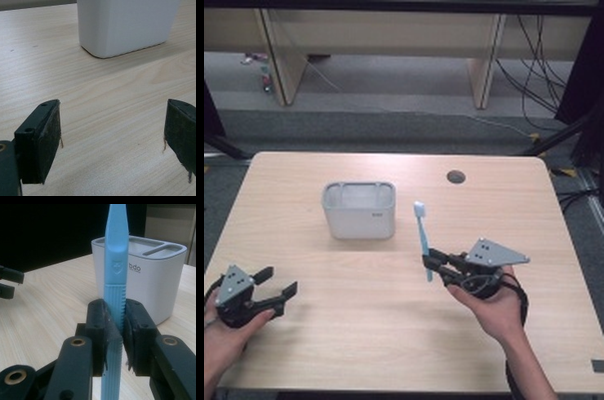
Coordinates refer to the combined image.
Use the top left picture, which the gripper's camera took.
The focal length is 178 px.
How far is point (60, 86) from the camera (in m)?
0.197
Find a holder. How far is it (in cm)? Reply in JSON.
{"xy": [126, 24], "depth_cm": 22.4}
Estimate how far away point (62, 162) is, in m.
0.129
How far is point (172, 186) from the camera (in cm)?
12.0
